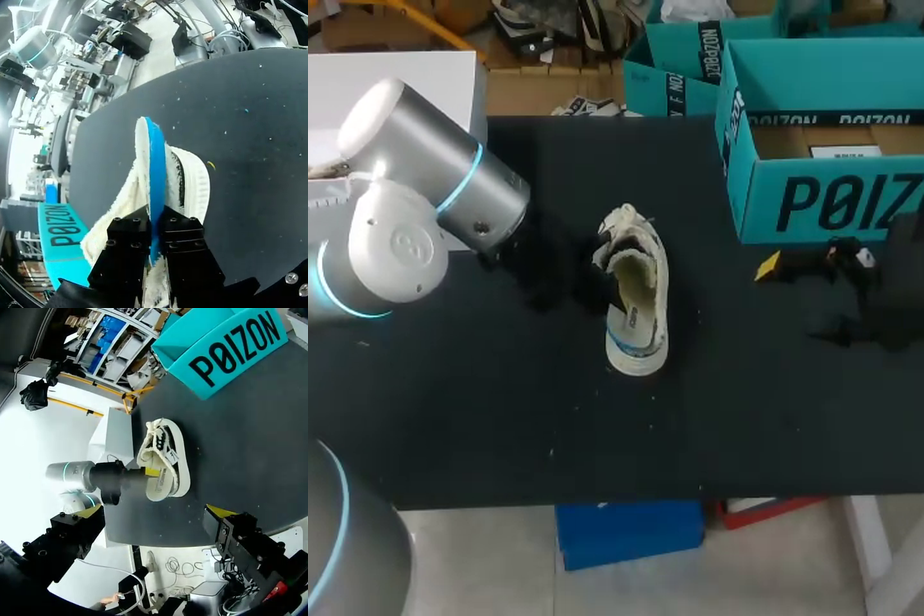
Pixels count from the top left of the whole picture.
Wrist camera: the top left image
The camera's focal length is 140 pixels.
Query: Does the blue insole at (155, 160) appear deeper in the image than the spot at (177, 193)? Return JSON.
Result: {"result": false}
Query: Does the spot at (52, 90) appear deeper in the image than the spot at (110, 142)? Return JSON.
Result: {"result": true}
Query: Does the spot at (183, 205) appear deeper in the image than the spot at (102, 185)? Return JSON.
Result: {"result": false}
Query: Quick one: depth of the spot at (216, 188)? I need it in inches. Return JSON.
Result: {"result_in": 5.1}
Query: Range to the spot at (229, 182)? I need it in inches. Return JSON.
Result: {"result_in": 4.8}
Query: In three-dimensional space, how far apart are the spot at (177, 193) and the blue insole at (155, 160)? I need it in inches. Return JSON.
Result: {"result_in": 1.6}
